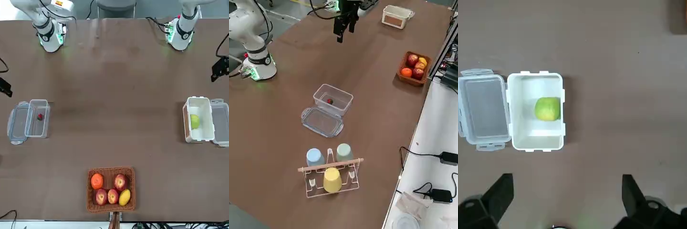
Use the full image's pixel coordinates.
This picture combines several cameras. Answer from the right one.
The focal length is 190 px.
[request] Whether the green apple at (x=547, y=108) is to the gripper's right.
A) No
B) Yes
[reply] A)
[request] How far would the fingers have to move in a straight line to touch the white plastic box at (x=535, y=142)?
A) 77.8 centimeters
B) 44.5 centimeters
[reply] B)
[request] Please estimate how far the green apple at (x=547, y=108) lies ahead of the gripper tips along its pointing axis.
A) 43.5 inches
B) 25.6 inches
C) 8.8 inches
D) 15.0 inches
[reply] D)
